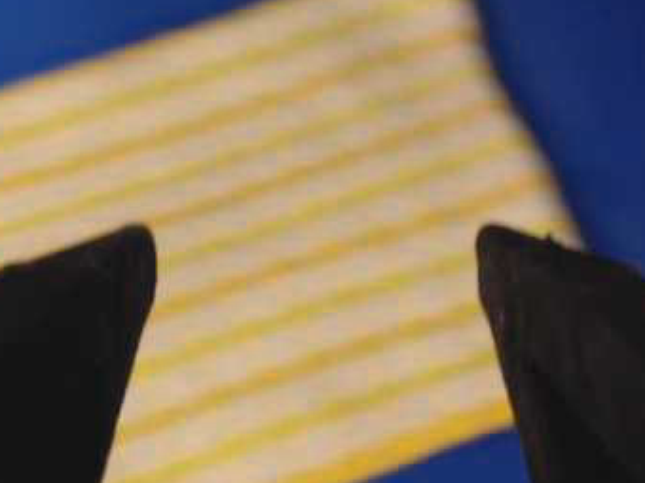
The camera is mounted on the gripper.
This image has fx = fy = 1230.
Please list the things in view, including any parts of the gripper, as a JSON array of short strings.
["striped cloth", "left gripper finger", "right gripper finger", "blue background surface"]
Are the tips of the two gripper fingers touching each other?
No, the tips of the two gripper fingers are apart.
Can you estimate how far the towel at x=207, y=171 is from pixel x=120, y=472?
8.5 cm
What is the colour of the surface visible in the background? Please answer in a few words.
A plain, deep blue surface
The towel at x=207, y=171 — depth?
33.7 cm
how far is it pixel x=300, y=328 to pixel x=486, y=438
5.4 cm
